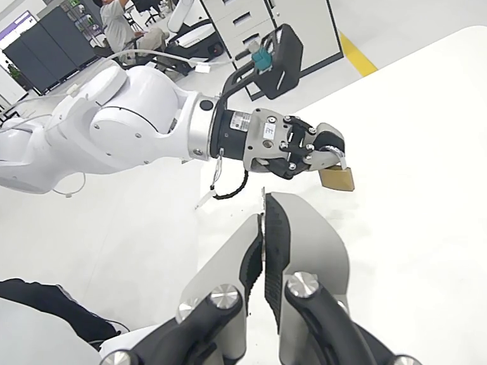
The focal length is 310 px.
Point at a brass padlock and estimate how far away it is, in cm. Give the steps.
Pixel: (336, 178)
Endpoints: (321, 182), (352, 176)
Size in pixels = √((352 - 321)² + (182 - 176)²) = 32 px
Real size ≈ 4.2 cm
Depth = focal length × real size / size in pixels = 310 × 4.2 / 32 = 40.7 cm
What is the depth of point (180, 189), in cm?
203.1
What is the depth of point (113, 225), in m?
2.119
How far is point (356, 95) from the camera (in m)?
0.562
